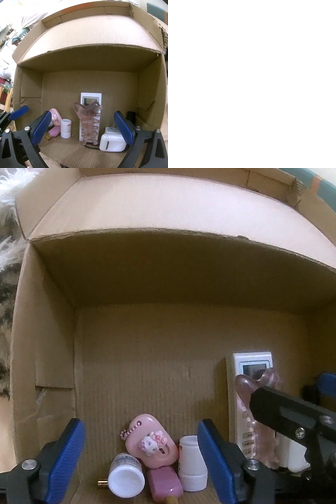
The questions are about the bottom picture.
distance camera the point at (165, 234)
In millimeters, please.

Depth: 111 millimeters.

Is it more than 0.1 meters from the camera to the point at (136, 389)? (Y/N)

Y

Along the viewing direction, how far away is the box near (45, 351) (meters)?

Close to 0.121 meters.

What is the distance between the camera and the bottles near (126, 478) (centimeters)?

Approximately 12.6 centimeters.

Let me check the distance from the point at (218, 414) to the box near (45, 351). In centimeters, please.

I get 15.9 centimeters.

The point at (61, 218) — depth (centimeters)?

Depth: 11.1 centimeters.

